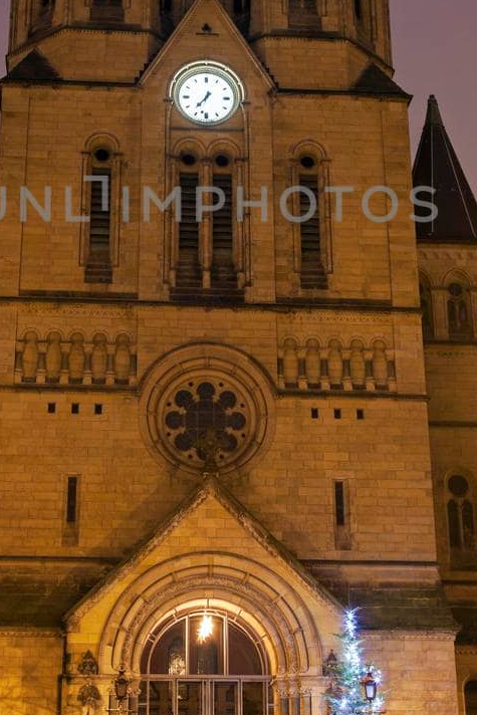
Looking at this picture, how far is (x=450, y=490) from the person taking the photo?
47491 millimetres

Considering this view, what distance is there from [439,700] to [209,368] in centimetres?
1078

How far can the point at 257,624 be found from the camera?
4007 cm

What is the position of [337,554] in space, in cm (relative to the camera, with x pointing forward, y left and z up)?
(4155, -268, -530)

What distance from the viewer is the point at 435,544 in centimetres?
4223

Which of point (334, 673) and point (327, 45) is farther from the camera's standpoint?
point (327, 45)

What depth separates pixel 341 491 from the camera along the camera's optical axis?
42.1 meters

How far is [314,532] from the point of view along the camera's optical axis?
1642 inches

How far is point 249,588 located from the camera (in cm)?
3968

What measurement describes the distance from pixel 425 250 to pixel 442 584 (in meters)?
11.7

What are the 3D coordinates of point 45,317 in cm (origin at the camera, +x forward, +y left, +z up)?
(4247, 545, 112)

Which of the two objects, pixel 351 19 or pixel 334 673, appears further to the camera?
pixel 351 19

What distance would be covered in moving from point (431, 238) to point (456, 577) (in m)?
11.2

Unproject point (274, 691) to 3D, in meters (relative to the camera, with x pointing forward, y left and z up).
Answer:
(39.78, -0.92, -8.53)

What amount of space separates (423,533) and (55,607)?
10.2 m

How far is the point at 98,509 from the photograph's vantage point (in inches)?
1619

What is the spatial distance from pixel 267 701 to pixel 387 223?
14.3m

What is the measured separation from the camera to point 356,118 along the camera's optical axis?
45928 millimetres

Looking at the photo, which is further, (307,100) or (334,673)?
(307,100)

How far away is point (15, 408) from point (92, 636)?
6707 mm

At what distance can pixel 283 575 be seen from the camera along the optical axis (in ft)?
130
